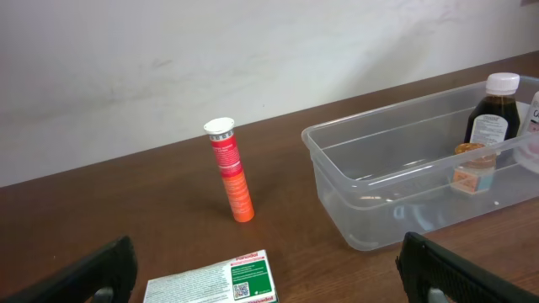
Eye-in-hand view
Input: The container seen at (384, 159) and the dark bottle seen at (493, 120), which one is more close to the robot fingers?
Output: the container
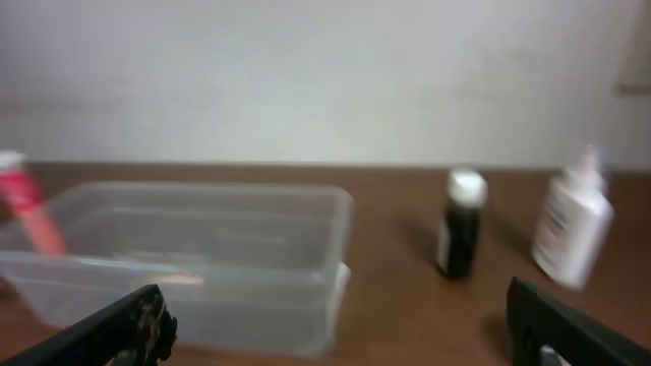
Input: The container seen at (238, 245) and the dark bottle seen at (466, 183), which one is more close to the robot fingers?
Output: the dark bottle
